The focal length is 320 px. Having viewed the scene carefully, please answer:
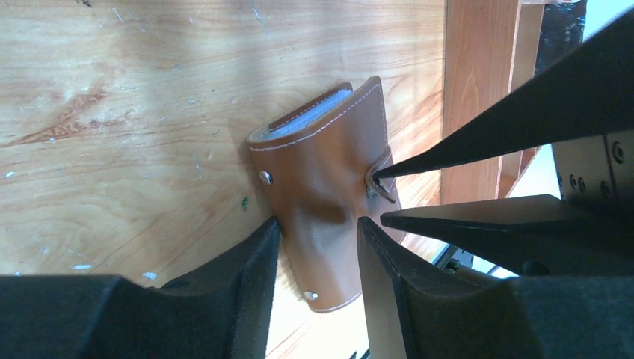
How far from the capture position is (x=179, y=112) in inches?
4.29

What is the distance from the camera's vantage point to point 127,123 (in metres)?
0.10

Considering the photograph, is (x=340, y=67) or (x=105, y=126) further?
(x=340, y=67)

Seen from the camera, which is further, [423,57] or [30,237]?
[423,57]

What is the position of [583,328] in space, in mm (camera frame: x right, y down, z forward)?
(25, 14, 31)

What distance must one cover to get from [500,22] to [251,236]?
23.1cm

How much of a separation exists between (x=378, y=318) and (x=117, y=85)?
4.01 inches

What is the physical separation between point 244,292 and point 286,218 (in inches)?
2.43

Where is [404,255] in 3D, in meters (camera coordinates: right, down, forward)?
(0.024, 0.022, 0.096)

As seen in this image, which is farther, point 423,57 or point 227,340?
point 423,57

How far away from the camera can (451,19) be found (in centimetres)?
24.6

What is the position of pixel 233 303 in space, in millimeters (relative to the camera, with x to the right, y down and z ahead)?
(-18, 25, 67)

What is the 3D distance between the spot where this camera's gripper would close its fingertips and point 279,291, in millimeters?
45

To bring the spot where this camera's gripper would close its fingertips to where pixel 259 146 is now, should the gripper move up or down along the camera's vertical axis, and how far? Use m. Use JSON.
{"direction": "up", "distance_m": 0.032}

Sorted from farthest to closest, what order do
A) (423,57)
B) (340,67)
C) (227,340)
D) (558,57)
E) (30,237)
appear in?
(558,57), (423,57), (340,67), (30,237), (227,340)

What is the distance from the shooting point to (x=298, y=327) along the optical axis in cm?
18.3

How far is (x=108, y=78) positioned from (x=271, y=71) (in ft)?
0.20

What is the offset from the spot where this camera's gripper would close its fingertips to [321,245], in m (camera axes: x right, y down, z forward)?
(0.000, 0.010, -0.004)

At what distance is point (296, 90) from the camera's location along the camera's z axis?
0.15 m

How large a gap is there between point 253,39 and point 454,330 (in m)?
0.12

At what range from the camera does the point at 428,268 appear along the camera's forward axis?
0.09 m

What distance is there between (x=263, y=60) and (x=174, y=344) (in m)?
0.11

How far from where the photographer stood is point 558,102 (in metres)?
0.08

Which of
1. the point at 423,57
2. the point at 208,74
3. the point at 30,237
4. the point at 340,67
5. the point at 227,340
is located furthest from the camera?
the point at 423,57

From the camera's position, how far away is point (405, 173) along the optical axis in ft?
0.46

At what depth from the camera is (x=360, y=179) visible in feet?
0.47

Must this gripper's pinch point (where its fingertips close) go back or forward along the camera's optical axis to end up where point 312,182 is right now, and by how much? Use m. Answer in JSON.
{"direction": "back", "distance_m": 0.024}
